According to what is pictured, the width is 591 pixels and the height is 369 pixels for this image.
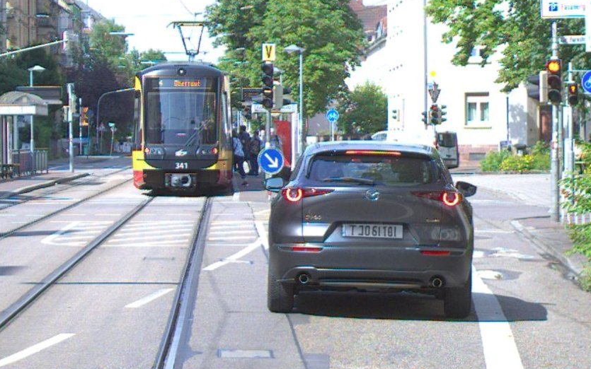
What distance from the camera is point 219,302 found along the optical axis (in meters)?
22.8

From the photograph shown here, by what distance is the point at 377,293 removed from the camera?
71.3ft

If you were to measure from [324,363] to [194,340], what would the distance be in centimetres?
228

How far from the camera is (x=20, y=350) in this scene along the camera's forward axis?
1753 centimetres

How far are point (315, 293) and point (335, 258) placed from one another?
2.60 ft

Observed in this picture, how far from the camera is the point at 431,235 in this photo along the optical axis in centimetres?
2054

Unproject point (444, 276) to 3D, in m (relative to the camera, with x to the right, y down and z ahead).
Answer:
(1.26, 0.77, 20.51)

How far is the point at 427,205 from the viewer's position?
20475 millimetres

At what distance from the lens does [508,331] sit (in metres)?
20.2

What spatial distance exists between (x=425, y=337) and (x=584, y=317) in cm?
339

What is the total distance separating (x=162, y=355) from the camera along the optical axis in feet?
56.2

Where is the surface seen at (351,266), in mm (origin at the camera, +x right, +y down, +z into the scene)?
(470, 691, 20456)

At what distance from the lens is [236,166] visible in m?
62.5

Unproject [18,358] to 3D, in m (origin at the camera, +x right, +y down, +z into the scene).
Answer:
(-1.94, 1.21, 16.99)

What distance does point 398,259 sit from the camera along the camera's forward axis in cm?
2041
